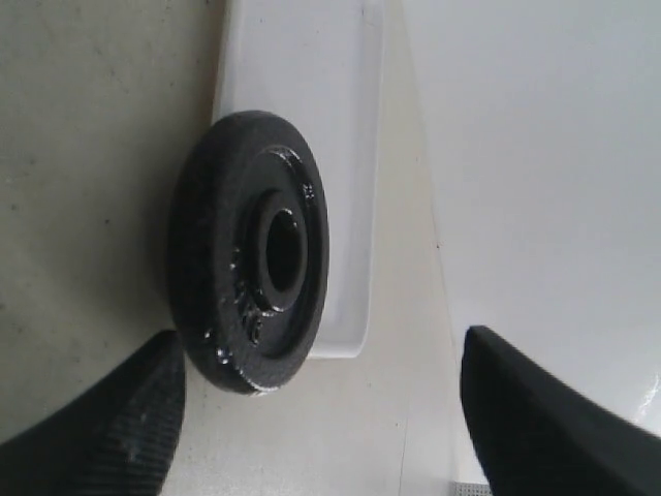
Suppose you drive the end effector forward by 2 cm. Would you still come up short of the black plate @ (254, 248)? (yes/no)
Yes

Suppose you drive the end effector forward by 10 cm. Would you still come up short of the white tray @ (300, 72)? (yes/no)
Yes

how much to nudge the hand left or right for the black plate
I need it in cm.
Approximately 2.1 cm left.

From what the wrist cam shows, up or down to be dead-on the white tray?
Nudge it up.

